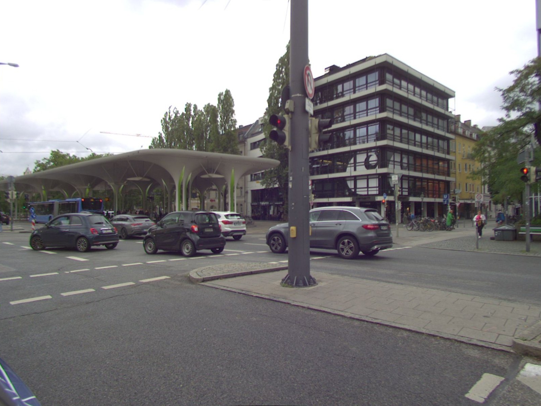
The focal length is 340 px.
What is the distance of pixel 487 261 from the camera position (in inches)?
420

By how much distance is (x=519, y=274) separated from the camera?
8.10 metres

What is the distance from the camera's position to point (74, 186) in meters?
54.2

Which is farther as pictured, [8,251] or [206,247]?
[8,251]

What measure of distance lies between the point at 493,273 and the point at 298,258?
5.37 meters

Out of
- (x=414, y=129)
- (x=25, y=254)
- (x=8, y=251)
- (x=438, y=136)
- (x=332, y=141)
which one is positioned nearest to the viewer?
(x=332, y=141)

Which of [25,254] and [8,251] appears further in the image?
[8,251]

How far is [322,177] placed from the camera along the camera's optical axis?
170 feet

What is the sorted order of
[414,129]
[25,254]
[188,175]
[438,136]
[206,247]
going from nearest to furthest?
[206,247] → [25,254] → [188,175] → [414,129] → [438,136]

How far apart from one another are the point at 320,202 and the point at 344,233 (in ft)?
137

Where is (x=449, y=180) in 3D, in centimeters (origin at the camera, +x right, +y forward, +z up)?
(2980, 5632, 362)

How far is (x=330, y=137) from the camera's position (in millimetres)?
6307

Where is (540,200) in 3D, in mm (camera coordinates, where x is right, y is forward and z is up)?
(21237, 26649, 214)

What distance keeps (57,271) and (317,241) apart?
7.62m

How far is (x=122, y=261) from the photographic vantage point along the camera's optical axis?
34.9 feet

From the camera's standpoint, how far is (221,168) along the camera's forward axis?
111ft

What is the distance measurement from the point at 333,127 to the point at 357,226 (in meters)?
4.76

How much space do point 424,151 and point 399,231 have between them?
45725 mm

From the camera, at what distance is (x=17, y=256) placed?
12.0 metres

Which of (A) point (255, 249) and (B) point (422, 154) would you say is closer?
(A) point (255, 249)

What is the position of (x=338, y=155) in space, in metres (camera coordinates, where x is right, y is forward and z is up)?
(10.17, 50.39, 6.94)

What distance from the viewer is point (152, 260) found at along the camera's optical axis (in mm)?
10861

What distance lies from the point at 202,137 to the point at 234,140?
10.8m
